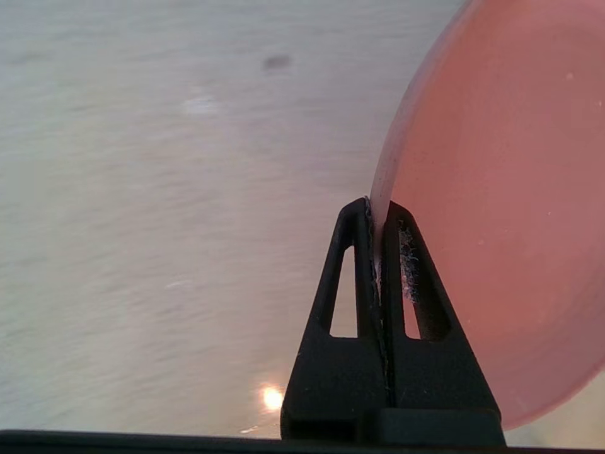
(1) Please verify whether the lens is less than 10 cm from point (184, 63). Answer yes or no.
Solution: no
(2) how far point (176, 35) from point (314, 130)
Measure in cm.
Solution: Estimated: 8.9 cm.
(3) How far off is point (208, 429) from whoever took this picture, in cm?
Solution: Roughly 25.6 cm from the viewpoint.
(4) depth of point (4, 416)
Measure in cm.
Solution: Approximately 21.6 cm.
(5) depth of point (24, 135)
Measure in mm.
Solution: It's about 202 mm away.
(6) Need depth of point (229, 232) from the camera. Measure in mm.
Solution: Looks like 241 mm.
